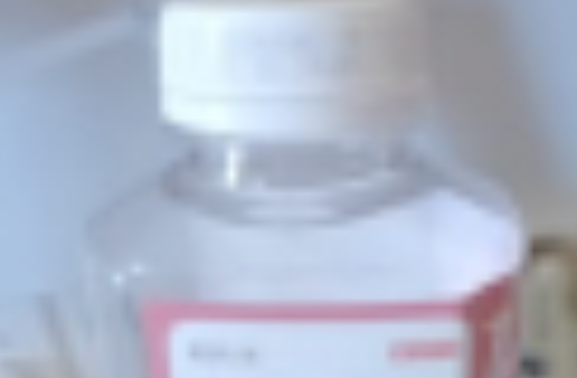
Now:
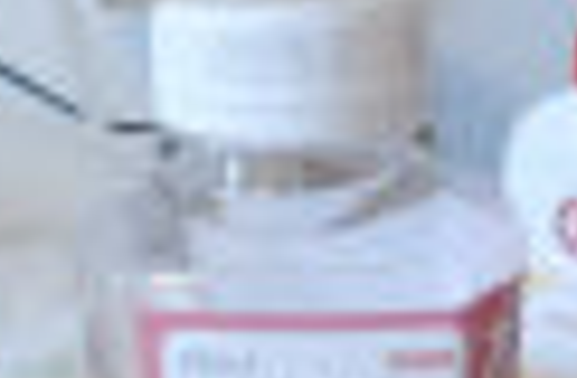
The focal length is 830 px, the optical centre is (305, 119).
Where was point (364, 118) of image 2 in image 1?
moved
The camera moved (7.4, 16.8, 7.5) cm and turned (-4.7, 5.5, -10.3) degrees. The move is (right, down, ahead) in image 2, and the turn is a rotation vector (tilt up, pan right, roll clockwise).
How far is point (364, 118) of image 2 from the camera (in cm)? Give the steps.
Match in image 1: it moved, so can't triangulate
Depth by eye ≈ 10.1 cm
